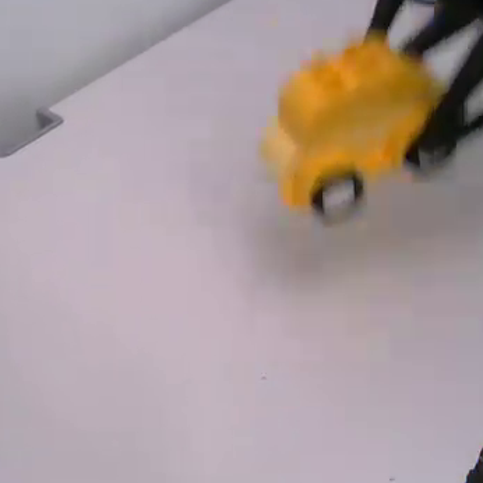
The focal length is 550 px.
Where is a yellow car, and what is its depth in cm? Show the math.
Position in the image: (353, 110)
Edge pixels: (279, 183), (415, 60)
Apparent size = sqrt((415 - 279)^2 + (183 - 60)^2) = 183 px
Real size ≈ 8.0 cm
Distance from the camera = focal length * real size / apparent size = 550 * 8.0 / 183 = 24.0 cm
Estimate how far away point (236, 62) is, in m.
0.491
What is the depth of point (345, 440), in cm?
25.2
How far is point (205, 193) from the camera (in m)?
0.378
